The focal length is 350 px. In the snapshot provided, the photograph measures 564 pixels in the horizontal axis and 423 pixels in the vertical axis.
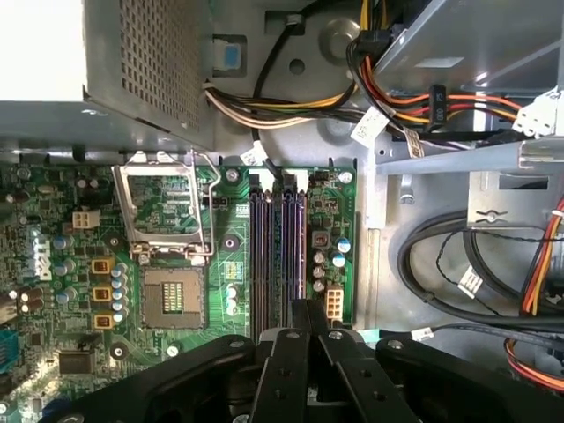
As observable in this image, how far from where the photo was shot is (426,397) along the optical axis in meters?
0.10

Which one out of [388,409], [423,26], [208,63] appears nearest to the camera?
[388,409]

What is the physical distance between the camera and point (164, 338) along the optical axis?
0.763ft

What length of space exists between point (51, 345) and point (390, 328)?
0.768 ft

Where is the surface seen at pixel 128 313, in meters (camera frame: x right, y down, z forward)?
(-0.103, 0.065, 0.230)

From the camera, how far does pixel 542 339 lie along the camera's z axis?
8.45 inches

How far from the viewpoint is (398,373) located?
0.11m

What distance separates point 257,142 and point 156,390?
16.0 cm

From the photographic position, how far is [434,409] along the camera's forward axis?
9.8cm

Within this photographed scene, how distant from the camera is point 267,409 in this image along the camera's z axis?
74 mm

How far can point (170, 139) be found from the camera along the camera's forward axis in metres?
0.15

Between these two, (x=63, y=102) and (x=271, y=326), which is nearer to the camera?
(x=63, y=102)

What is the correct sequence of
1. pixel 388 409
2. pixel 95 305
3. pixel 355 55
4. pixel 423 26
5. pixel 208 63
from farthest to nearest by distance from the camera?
pixel 95 305
pixel 208 63
pixel 355 55
pixel 423 26
pixel 388 409

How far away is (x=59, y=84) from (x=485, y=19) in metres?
0.13

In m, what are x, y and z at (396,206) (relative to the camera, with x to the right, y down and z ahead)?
(0.078, -0.006, 0.239)

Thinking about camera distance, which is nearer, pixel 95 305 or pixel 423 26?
pixel 423 26

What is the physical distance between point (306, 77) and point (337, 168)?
0.06m

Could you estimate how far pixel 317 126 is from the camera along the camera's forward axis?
8.99 inches

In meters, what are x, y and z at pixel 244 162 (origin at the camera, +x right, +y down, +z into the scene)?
(-0.025, -0.035, 0.228)

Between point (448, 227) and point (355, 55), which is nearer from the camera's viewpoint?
point (355, 55)

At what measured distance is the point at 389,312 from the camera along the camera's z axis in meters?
0.25

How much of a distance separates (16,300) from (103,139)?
147mm

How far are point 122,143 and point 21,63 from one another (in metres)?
0.10
